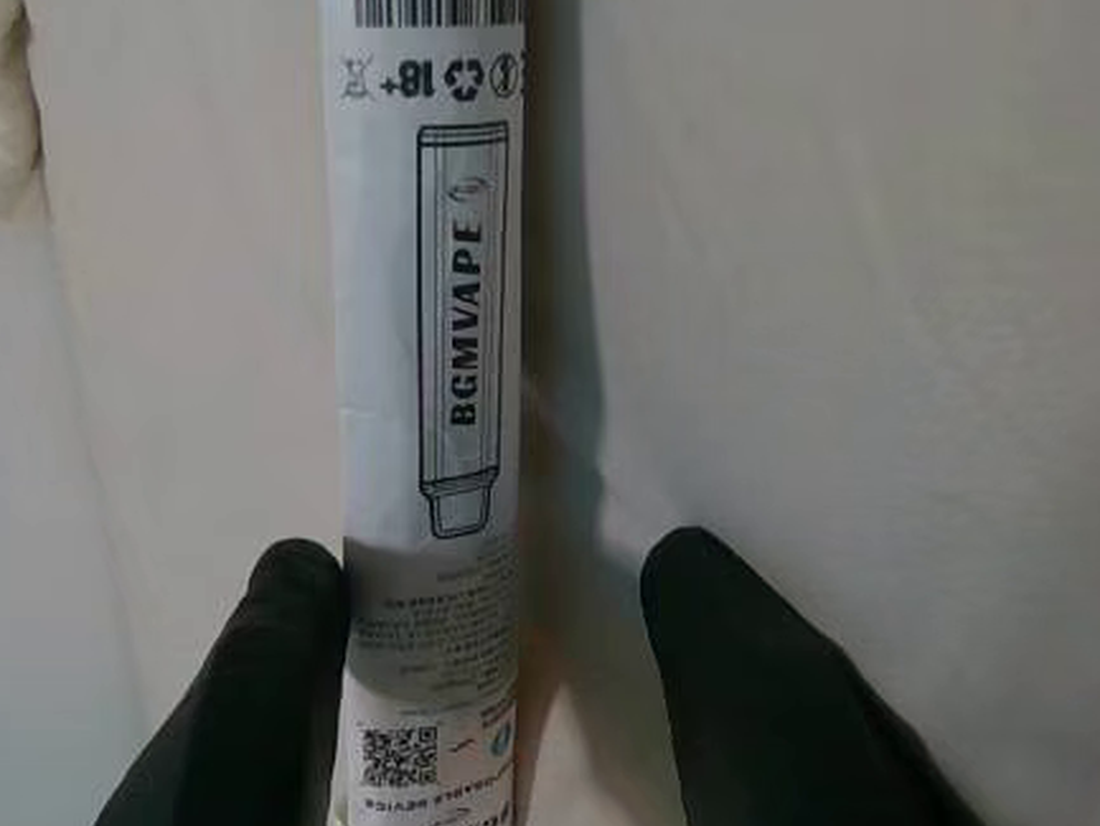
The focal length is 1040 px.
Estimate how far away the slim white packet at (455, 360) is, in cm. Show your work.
Real size: about 1.8 cm
Edge pixels: (336, 360), (522, 360)
Size in the image = 522 - 336 = 186 px
Depth = focal length * real size / size in the image = 1040 * 1.8 / 186 = 10.1 cm
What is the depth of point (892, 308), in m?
0.072
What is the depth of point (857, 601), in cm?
7.8
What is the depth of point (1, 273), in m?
0.767
